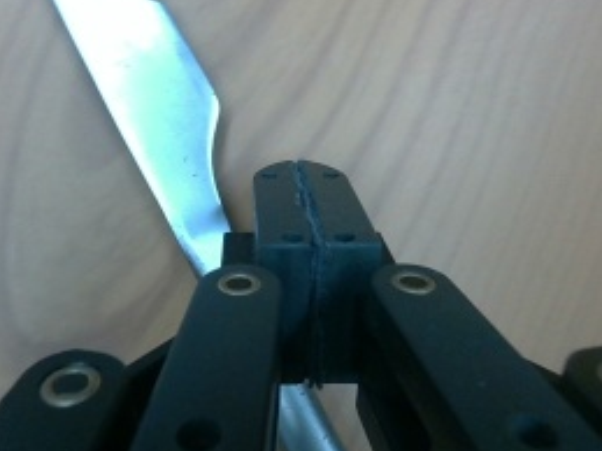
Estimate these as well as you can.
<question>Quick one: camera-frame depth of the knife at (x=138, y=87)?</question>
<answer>approx. 0.108 metres</answer>
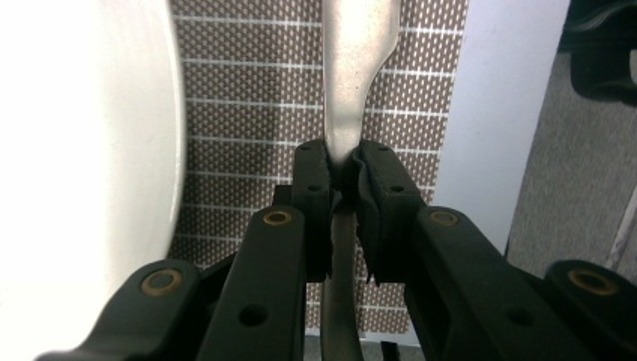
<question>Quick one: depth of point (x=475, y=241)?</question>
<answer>approx. 0.067 metres</answer>
